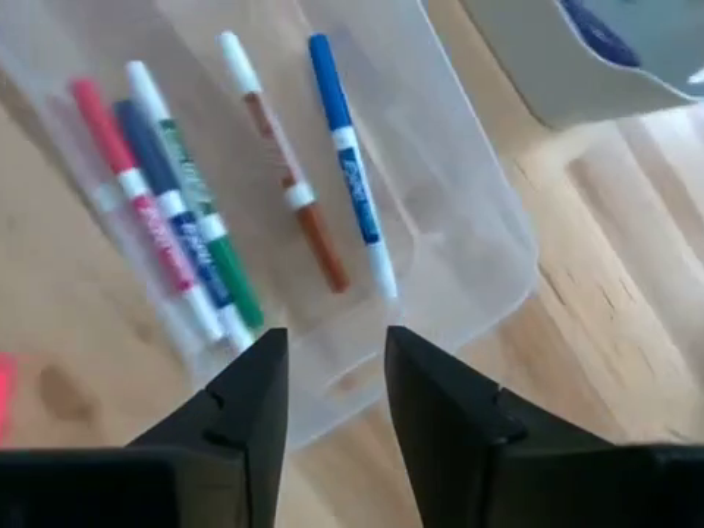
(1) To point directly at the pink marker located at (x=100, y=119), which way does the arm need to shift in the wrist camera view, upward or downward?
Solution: up
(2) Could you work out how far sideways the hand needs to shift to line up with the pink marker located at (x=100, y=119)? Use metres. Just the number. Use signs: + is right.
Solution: -0.100
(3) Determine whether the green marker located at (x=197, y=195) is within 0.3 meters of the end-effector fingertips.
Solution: yep
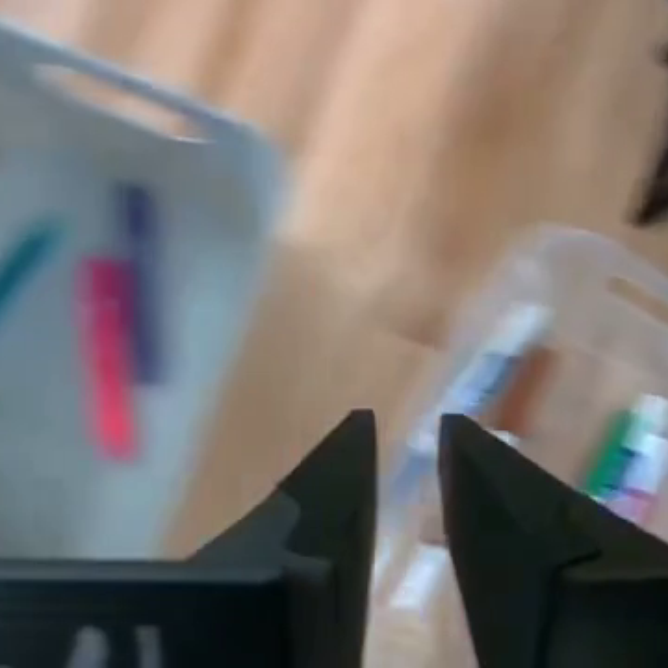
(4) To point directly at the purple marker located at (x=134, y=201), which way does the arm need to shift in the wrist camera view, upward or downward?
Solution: up
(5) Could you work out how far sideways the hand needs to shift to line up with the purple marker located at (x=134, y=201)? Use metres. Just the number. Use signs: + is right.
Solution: -0.113
